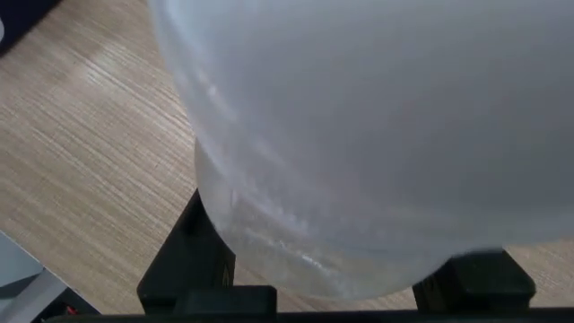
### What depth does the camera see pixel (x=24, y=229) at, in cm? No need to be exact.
About 20 centimetres

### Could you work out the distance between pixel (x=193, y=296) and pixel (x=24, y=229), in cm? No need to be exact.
About 20 centimetres

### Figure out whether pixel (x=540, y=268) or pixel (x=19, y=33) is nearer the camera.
Pixel (x=540, y=268)

